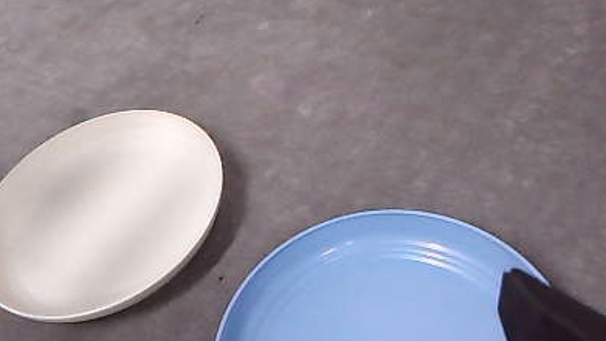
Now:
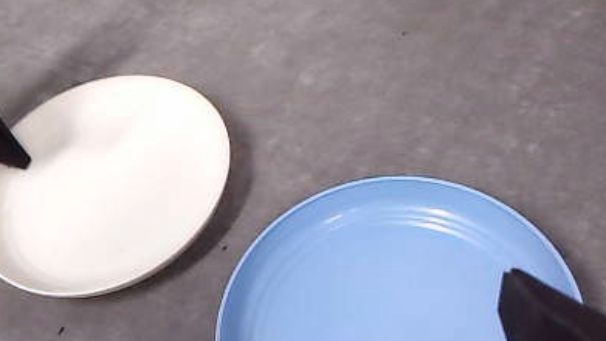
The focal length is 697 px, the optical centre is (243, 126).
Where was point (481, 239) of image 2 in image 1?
[476, 274]
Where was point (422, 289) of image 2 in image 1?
[418, 323]
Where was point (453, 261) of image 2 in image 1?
[449, 296]
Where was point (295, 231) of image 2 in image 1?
[291, 263]
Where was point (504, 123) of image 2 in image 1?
[500, 158]
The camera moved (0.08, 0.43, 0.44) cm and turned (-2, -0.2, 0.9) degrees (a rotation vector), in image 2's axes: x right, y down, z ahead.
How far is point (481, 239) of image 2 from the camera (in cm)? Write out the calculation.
Match in image 1: (476, 274)
Lens distortion: small
Corrected for the turn = (476, 274) rotated by (2, 0.2, -0.9) degrees = (479, 245)
Disparity in y = 245 - 239 = 6 px, too small to triangulate
Depth ≈ 42.4 cm
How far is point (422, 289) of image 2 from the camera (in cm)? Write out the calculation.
Match in image 1: (418, 323)
Lens distortion: small
Corrected for the turn = (418, 323) rotated by (2, 0.2, -0.9) degrees = (422, 294)
Disparity in y = 294 - 289 = 5 px, too small to triangulate
Depth ≈ 41.7 cm
